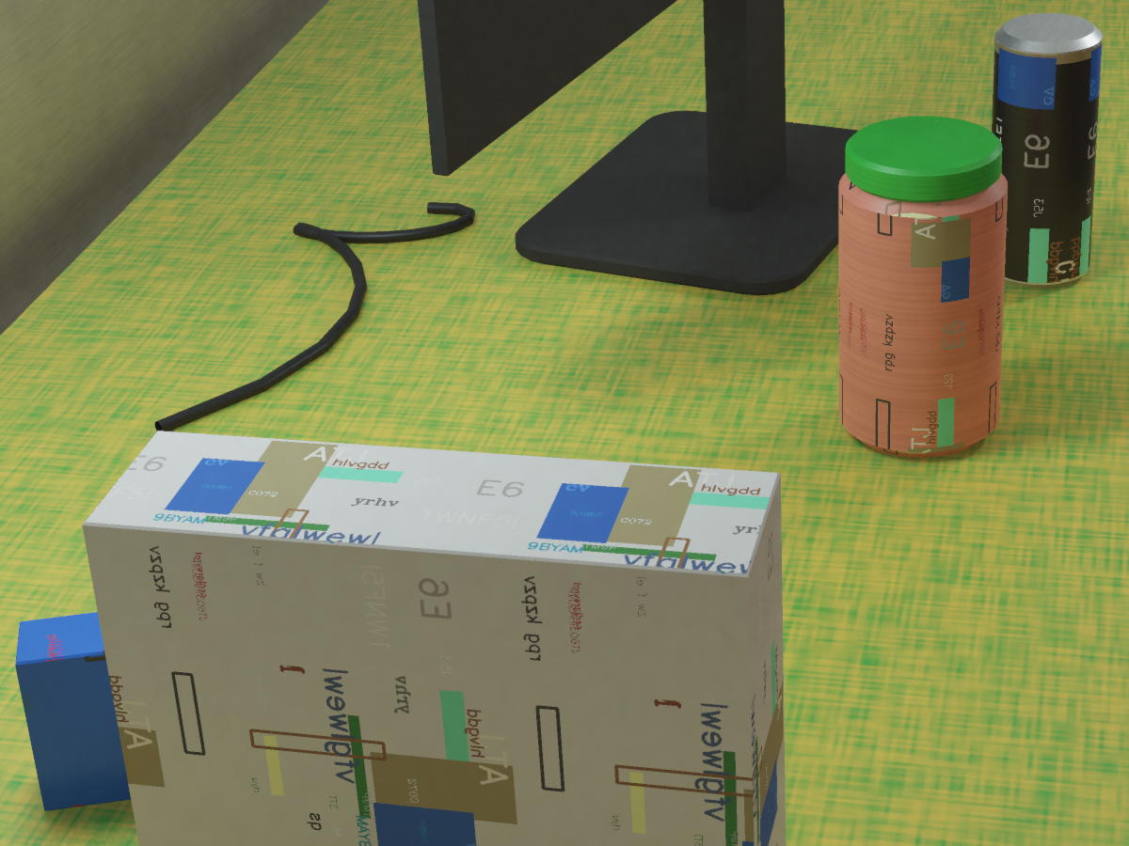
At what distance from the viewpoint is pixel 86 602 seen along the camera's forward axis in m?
1.001

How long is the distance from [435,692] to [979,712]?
0.254 m

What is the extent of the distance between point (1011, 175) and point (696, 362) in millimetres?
190

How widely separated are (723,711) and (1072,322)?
52.9 centimetres

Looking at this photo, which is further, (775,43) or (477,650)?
(775,43)

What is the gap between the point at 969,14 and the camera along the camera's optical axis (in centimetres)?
160.8

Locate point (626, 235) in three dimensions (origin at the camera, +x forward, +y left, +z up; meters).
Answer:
(1.286, -0.034, 0.103)

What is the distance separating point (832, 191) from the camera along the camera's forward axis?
1.324 metres

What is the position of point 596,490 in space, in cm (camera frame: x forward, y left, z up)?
(74.0, -1.0, -2.1)

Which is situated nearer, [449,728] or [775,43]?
[449,728]

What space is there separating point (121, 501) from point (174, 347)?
1.554 ft

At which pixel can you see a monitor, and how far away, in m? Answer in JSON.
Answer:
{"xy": [661, 165], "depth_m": 1.371}

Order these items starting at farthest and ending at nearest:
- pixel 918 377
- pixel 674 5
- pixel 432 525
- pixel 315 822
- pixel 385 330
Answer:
pixel 674 5 > pixel 385 330 > pixel 918 377 > pixel 315 822 > pixel 432 525

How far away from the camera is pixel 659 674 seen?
0.716 m

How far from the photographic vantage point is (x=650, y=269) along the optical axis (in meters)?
1.251

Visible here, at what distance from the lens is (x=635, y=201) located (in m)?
1.327

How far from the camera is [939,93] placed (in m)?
1.478

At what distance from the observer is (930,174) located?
1.002m
